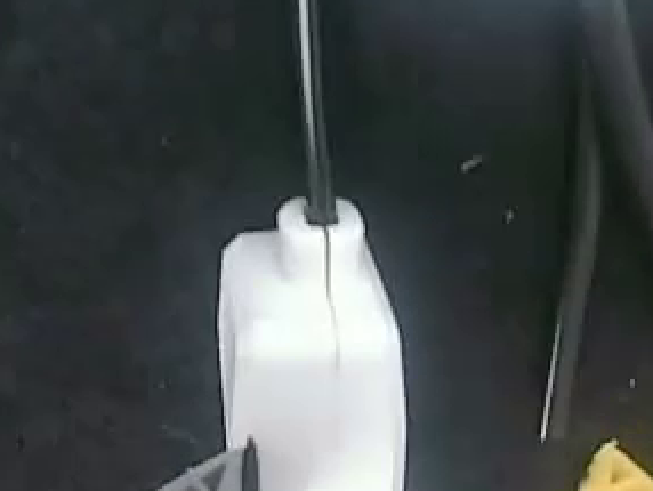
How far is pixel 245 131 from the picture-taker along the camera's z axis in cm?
12.3

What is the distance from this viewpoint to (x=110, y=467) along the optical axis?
152 mm

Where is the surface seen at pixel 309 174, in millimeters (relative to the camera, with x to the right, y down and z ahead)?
(-2, -8, 117)

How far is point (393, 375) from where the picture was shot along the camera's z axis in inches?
4.52

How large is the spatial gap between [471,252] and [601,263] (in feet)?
0.058

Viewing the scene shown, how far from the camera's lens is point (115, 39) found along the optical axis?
0.115m

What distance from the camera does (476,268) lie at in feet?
0.446

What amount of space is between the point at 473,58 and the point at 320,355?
0.038 m

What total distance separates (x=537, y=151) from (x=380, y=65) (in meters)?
0.023

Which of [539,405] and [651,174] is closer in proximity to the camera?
[651,174]

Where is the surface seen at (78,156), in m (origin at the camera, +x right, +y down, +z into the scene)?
(-0.029, -0.010, 0.122)

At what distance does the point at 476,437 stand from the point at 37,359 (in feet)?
0.213

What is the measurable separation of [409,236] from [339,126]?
1.8cm

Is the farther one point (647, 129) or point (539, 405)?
point (539, 405)

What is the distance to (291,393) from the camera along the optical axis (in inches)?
4.50

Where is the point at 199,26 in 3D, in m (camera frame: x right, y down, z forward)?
(-0.014, -0.024, 0.115)

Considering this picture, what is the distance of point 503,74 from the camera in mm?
120

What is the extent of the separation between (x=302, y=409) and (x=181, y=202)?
0.030 metres

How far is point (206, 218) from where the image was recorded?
0.423ft

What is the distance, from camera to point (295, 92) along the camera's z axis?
121mm

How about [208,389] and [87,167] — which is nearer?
[87,167]
